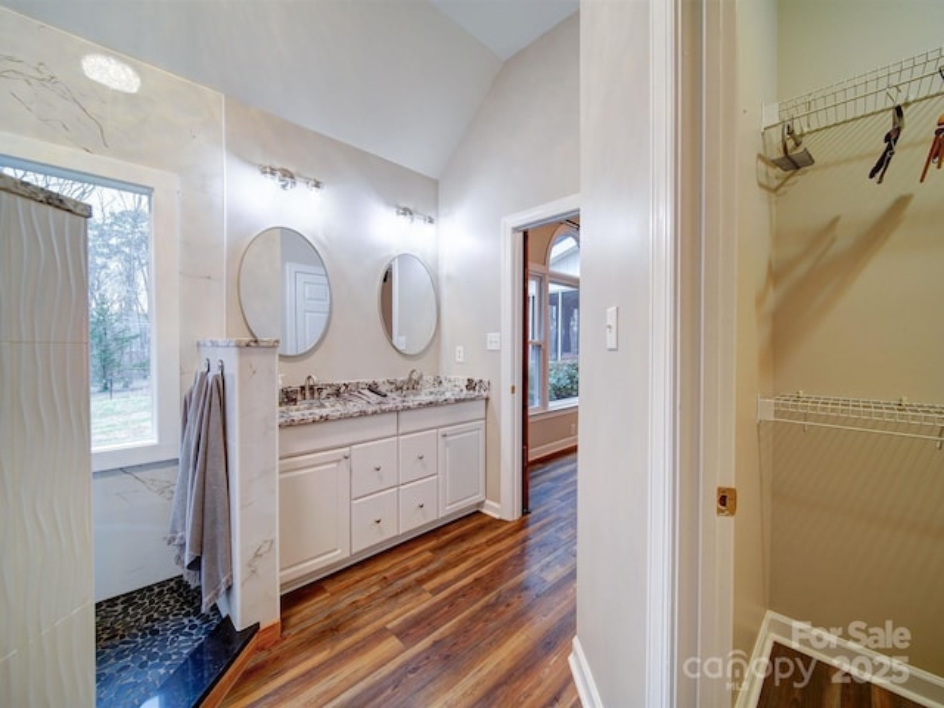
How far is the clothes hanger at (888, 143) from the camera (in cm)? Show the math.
Edges: (900, 104), (872, 179)
Actual size ≈ 26.5 cm
Size in the image = √((900 − 872)² + (179 − 104)²) = 80 px
Focal length ≈ 360 px
Depth = focal length × actual size / size in the image = 360 × 26.5 / 80 = 119.2 cm
